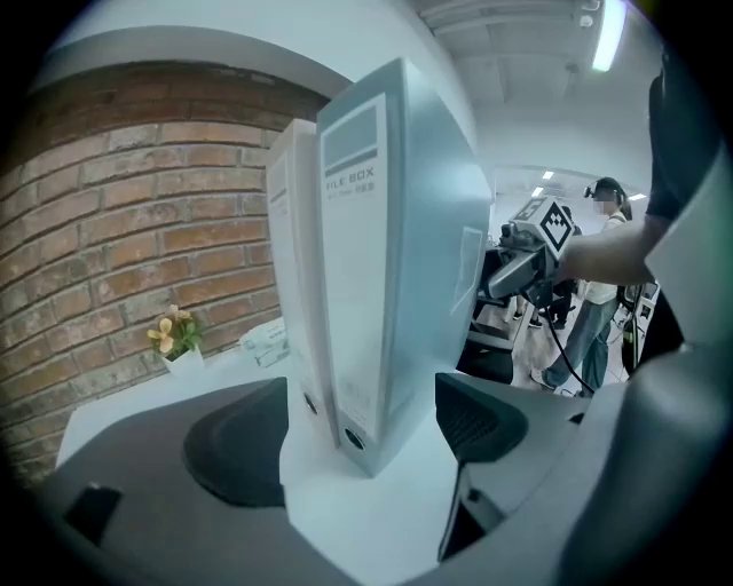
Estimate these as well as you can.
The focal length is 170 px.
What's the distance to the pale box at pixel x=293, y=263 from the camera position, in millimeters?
About 98 mm.
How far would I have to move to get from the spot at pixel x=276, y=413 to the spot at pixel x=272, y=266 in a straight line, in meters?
Roughly 0.418 m in a straight line.
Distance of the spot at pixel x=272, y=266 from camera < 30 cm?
no
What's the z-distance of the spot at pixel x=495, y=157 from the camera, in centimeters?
Its depth is about 159.6 cm.
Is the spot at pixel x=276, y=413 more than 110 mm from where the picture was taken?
no
